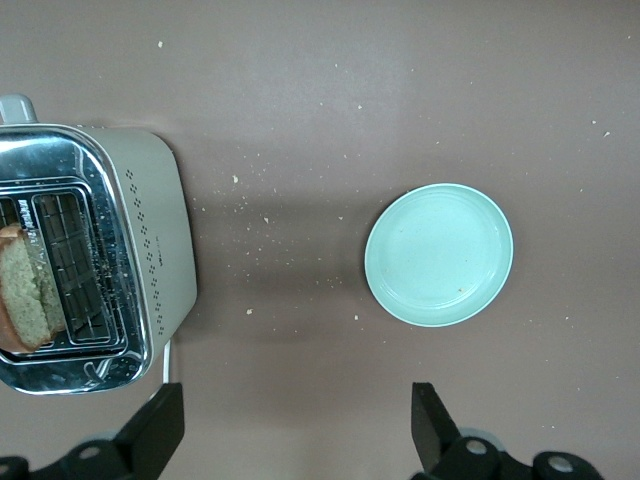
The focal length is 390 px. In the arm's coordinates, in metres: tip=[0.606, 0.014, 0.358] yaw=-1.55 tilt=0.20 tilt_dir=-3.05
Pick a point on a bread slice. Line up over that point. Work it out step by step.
Bread slice: at (32, 315)
Spot straight below the gripper: (310, 213)
Error right in the picture ~ -0.235 m
Error up in the picture ~ -0.040 m
Picture right, in the arm's axes = (cos(yaw), sin(yaw)) = (cos(-1.55), sin(-1.55)) = (0.021, -1.000)
Picture up, in the arm's axes = (-sin(yaw), cos(yaw)) = (1.000, 0.021)
Move = error right * picture right + error up * picture up = -0.235 * (0.021, -1.000) + (-0.040) * (1.000, 0.021) = (-0.045, 0.234) m
New position = tip + move = (0.606, 0.014) + (-0.045, 0.234) = (0.561, 0.248) m
Length of the move = sqrt((-0.045)**2 + 0.234**2) = 0.238 m
Lined up already (within 0.02 m)? 0.238 >= 0.02, so no
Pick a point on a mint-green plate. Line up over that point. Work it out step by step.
Mint-green plate: at (438, 254)
Spot straight below the gripper: (310, 213)
Error right in the picture ~ 0.174 m
Error up in the picture ~ -0.060 m
Picture right, in the arm's axes = (cos(yaw), sin(yaw)) = (cos(-1.55), sin(-1.55)) = (0.021, -1.000)
Picture up, in the arm's axes = (-sin(yaw), cos(yaw)) = (1.000, 0.021)
Move = error right * picture right + error up * picture up = 0.174 * (0.021, -1.000) + (-0.060) * (1.000, 0.021) = (-0.056, -0.175) m
New position = tip + move = (0.606, 0.014) + (-0.056, -0.175) = (0.550, -0.161) m
Length of the move = sqrt((-0.056)**2 + (-0.175)**2) = 0.184 m
Lined up already (within 0.02 m)? 0.184 >= 0.02, so no
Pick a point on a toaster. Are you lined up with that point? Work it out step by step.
Toaster: at (94, 195)
Spot straight below the gripper: (310, 213)
Error right in the picture ~ -0.175 m
Error up in the picture ~ 0.058 m
Picture right, in the arm's axes = (cos(yaw), sin(yaw)) = (cos(-1.55), sin(-1.55)) = (0.021, -1.000)
Picture up, in the arm's axes = (-sin(yaw), cos(yaw)) = (1.000, 0.021)
Move = error right * picture right + error up * picture up = -0.175 * (0.021, -1.000) + 0.058 * (1.000, 0.021) = (0.054, 0.176) m
New position = tip + move = (0.606, 0.014) + (0.054, 0.176) = (0.660, 0.190) m
Length of the move = sqrt(0.054**2 + 0.176**2) = 0.184 m
Lined up (within 0.02 m)? 0.184 >= 0.02, so no
